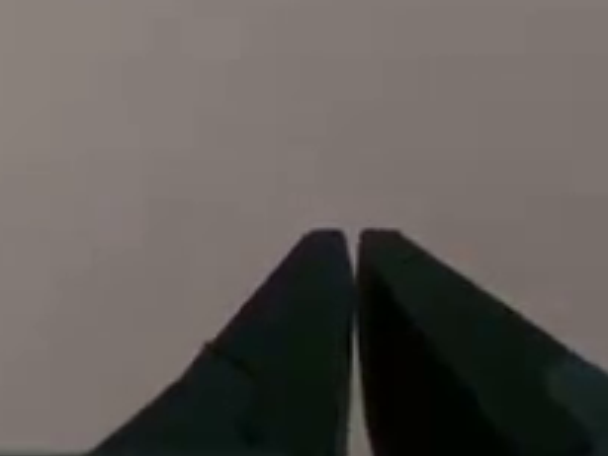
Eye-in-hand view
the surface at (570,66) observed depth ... 13.2 cm
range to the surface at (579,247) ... 12.8 cm
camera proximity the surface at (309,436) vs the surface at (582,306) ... the surface at (309,436)
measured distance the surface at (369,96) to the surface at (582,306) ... 4.0 cm
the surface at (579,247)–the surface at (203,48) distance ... 5.9 cm
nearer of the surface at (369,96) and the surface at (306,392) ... the surface at (306,392)
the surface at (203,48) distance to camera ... 13.8 cm
